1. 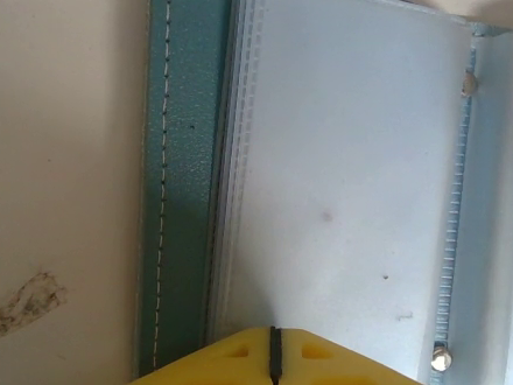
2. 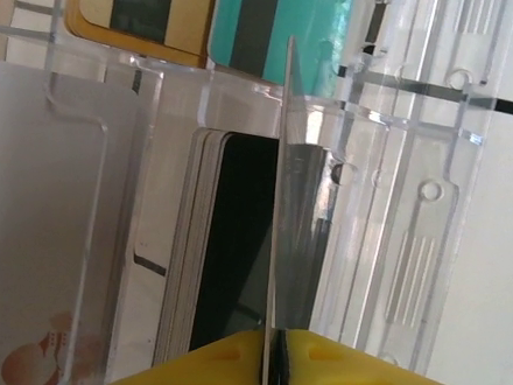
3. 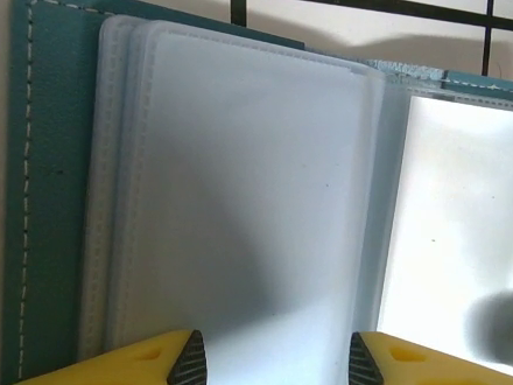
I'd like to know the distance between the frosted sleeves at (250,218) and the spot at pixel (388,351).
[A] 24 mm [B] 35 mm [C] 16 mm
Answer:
[B]
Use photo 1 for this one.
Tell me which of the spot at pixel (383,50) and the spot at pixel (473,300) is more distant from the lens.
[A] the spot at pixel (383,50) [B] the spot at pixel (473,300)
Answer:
[B]
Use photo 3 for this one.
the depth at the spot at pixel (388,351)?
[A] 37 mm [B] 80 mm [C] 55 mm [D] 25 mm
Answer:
[B]
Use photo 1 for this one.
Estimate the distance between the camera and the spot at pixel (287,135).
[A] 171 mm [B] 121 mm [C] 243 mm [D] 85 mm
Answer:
[D]
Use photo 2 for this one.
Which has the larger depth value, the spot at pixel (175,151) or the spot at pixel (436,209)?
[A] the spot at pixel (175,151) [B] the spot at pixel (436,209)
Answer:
[A]
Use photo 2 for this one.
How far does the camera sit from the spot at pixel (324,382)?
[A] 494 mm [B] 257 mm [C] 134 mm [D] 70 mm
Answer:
[D]
